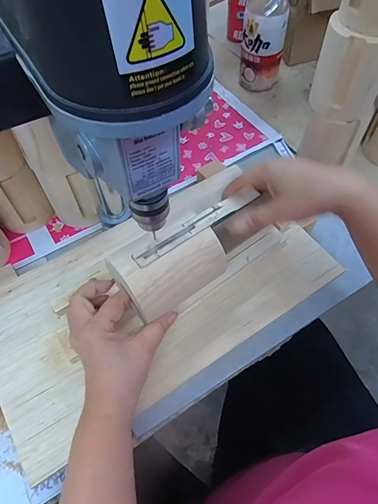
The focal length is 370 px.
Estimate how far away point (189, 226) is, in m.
0.360
